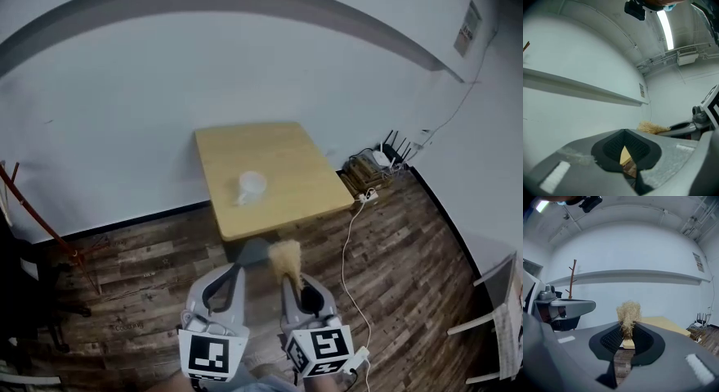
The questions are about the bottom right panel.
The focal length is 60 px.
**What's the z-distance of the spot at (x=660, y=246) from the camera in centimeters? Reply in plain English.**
Depth: 73.2 centimetres.

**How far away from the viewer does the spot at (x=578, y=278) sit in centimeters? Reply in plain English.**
It's about 108.7 centimetres away.

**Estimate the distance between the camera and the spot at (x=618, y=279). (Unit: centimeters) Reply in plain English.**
I'd say 95.8 centimetres.

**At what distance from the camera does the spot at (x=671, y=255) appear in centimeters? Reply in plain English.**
69.5 centimetres from the camera.

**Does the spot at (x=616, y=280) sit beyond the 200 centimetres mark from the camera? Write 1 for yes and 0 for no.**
0

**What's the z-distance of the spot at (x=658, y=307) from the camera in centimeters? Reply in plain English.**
Estimated at 84.8 centimetres.

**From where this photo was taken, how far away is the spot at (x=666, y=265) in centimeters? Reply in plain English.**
The camera is 70.7 centimetres from the spot at (x=666, y=265).

